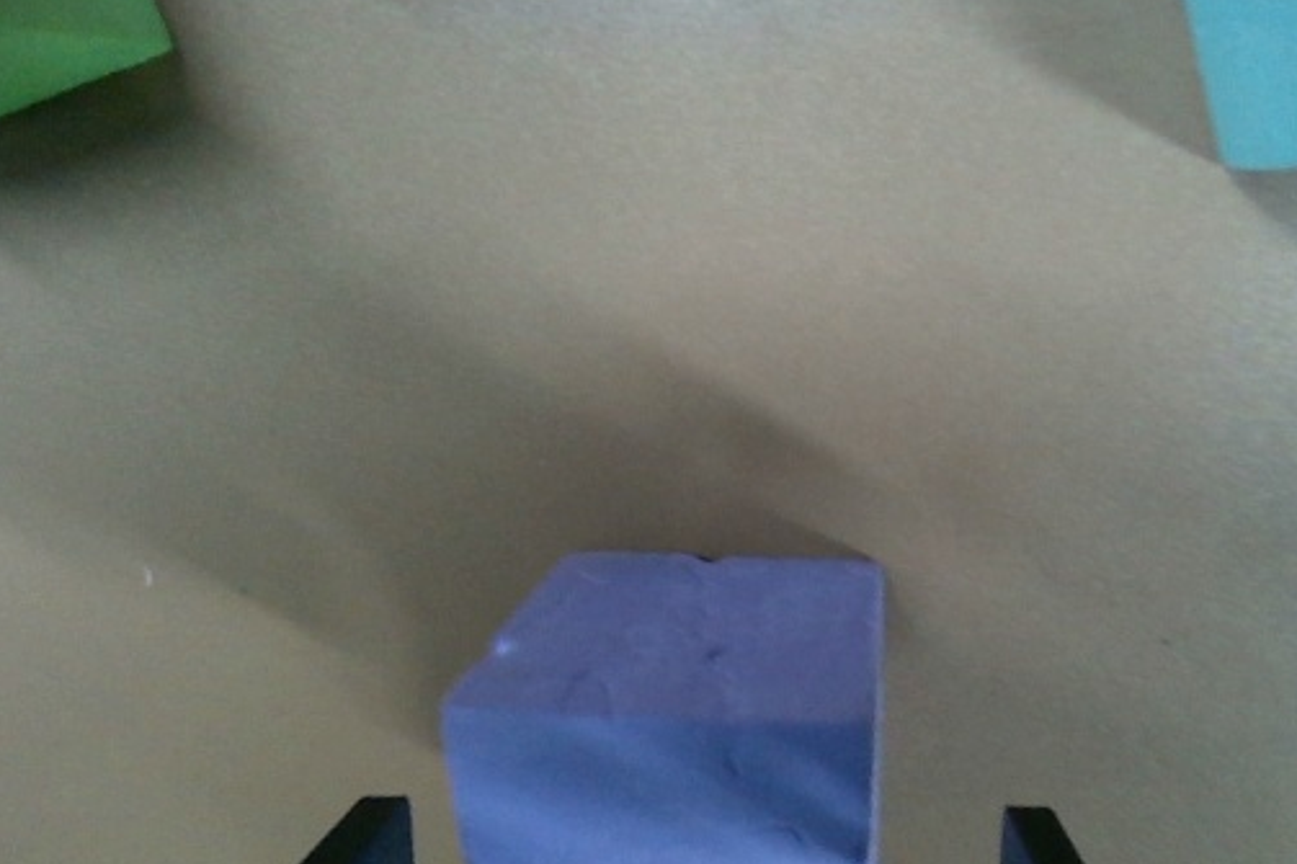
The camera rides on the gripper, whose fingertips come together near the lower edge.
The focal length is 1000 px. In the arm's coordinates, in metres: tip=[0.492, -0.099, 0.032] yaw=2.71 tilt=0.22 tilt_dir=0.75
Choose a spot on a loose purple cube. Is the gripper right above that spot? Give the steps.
Loose purple cube: at (674, 844)
Going straight down, the gripper lands at: (708, 855)
Gap right in the picture: about -0.001 m
Gap up in the picture: about 0.017 m
Picture right, in the arm's axes = (cos(yaw), sin(yaw)) = (cos(2.71), sin(2.71)) = (-0.908, 0.418)
Picture up, in the arm's axes = (-sin(yaw), cos(yaw)) = (-0.418, -0.908)
Move = gap right * picture right + gap up * picture up = -0.001 * (-0.908, 0.418) + 0.017 * (-0.418, -0.908) = (-0.006, -0.016) m
Target = tip + move = (0.492, -0.099) + (-0.006, -0.016) = (0.486, -0.115) m
Length of the move = sqrt((-0.006)^2 + (-0.016)^2) = 0.017 m
Lined up (within 0.02 m)? 0.017 < 0.02, so yes
